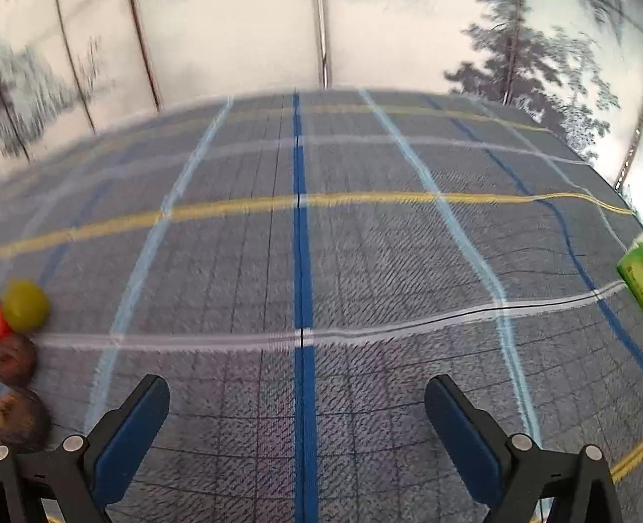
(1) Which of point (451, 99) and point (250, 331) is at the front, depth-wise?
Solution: Point (250, 331).
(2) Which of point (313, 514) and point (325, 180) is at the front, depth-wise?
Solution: Point (313, 514).
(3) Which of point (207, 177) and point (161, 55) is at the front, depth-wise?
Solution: Point (207, 177).
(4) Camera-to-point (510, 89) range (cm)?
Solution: ~59.2 centimetres.
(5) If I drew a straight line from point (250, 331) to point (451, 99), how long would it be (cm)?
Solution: ~50.2 centimetres.
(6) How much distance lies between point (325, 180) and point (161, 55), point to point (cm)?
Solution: ~78.8 centimetres.
